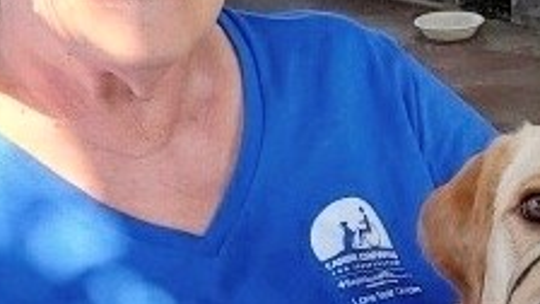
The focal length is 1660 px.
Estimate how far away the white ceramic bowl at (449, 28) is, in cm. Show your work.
Endpoints: (413, 25), (485, 22)
Physical size ≈ 26.3 cm
Size in pixels = √((485 - 413)² + (25 - 22)²) = 72 px
Depth = focal length × physical size / size in pixels = 1660 × 26.3 / 72 = 606.4 cm
